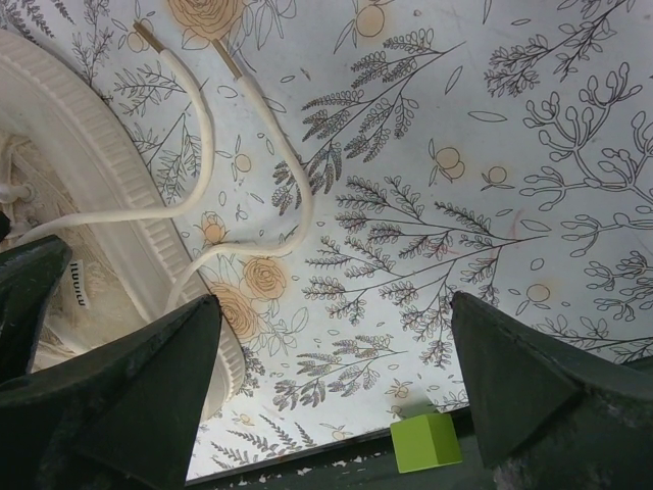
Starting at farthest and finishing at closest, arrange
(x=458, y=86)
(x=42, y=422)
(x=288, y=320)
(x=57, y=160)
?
(x=288, y=320) → (x=57, y=160) → (x=458, y=86) → (x=42, y=422)

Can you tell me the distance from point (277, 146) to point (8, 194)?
129 millimetres

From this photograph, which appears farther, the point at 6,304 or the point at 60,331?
the point at 60,331

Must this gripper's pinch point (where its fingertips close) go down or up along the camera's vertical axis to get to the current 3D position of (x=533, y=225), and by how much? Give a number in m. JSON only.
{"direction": "up", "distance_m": 0.028}

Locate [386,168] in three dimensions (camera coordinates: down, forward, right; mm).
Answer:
(-33, 190, 26)

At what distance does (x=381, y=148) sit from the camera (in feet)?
0.61

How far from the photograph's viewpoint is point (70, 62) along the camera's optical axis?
0.779ft

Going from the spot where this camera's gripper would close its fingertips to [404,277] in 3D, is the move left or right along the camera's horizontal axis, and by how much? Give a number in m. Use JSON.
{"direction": "right", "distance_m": 0.034}

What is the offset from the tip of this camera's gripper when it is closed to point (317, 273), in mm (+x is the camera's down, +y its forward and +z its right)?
(-5, 80, -7)

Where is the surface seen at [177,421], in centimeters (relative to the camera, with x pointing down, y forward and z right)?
(4.4, 11.0, -3.7)

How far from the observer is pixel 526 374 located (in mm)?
90

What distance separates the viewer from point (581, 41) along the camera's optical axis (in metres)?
0.14

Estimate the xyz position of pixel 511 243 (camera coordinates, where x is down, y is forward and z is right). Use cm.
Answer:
(-0.1, 18.1, 7.7)

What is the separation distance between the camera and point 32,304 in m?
0.18

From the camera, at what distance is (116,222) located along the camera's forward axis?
22.9 centimetres

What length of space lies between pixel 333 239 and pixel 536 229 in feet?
0.30

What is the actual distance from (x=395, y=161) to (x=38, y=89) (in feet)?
0.58

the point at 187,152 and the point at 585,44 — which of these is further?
the point at 187,152

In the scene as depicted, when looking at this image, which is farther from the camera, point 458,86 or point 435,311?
point 435,311

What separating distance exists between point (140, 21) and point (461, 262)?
18.6cm

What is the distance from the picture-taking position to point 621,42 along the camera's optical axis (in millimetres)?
139

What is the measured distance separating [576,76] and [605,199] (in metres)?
0.05

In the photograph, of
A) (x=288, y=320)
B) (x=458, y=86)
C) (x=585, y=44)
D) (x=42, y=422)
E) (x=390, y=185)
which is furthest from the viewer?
(x=288, y=320)

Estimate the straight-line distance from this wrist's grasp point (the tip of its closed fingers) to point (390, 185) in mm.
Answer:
68

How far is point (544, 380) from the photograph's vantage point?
0.269 ft

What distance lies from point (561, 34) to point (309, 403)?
23.3 centimetres

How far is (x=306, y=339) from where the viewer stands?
253 millimetres
